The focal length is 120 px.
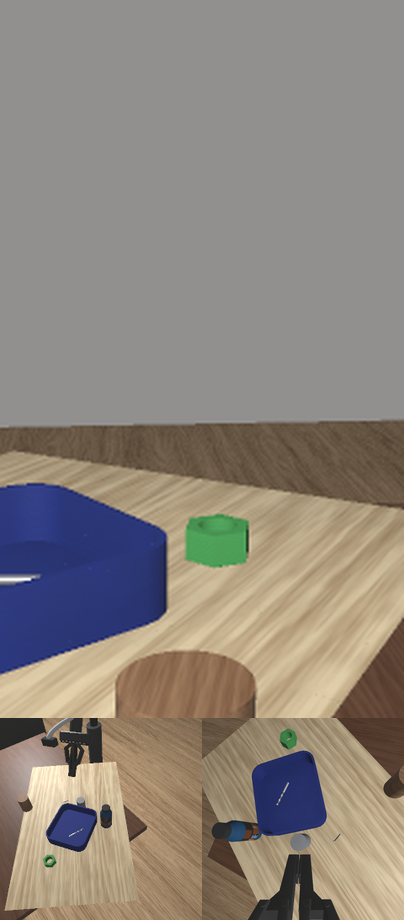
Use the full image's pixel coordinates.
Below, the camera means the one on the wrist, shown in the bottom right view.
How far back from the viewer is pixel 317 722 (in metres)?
0.32

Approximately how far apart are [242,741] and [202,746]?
1.90 m

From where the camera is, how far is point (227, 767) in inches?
14.65

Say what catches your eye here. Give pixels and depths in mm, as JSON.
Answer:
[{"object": "bolt", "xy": [336, 838], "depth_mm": 269}, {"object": "bottle", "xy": [236, 831], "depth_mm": 242}, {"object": "tray", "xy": [294, 798], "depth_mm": 305}, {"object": "nut", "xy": [287, 736], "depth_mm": 326}, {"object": "cylinder", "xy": [300, 841], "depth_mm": 244}]

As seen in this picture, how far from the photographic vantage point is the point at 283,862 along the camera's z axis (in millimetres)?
296

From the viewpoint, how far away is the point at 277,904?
89mm

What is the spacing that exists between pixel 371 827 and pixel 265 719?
0.42 meters

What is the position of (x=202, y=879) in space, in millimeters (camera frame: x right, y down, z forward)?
(-1130, 684, 1428)

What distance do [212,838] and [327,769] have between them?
164.9cm

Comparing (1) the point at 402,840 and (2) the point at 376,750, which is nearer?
(1) the point at 402,840

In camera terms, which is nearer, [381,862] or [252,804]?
[381,862]

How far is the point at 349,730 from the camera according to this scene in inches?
11.64

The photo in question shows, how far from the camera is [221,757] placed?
0.38 metres

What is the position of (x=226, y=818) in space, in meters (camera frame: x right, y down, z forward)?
(-0.212, -0.001, 0.351)

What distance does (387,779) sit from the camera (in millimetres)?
261

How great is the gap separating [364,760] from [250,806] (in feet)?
1.01

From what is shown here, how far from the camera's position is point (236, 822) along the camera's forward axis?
0.827 feet

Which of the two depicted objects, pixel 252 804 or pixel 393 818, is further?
pixel 252 804
